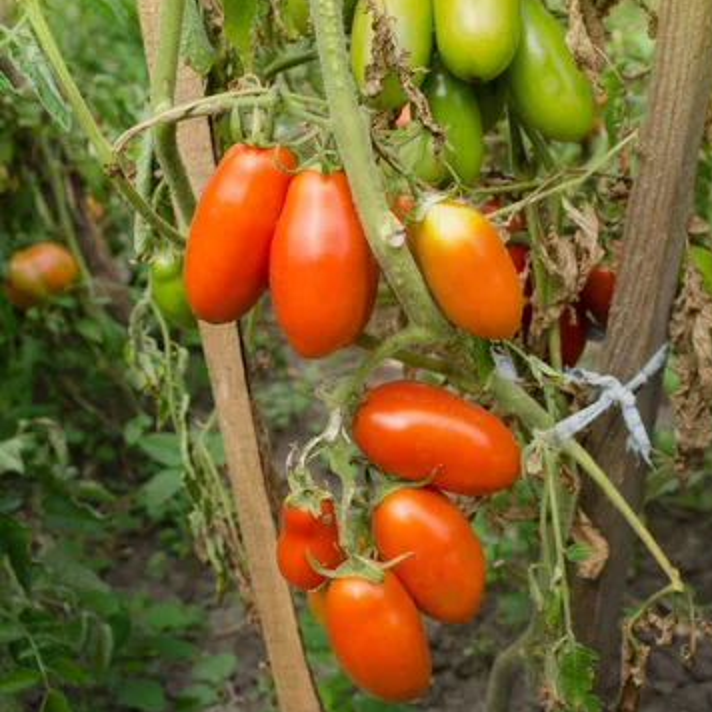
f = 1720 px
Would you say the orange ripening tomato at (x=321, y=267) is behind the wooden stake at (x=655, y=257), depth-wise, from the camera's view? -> No.
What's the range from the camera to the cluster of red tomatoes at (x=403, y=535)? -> 700 mm.
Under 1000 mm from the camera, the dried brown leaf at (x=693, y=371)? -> Yes.
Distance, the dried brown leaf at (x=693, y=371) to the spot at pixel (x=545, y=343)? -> 73 mm.
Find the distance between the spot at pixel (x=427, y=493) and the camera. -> 710 mm.
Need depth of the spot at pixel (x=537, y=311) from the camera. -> 799 mm.
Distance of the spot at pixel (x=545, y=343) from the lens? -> 831 mm.
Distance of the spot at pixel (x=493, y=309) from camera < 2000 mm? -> Yes.
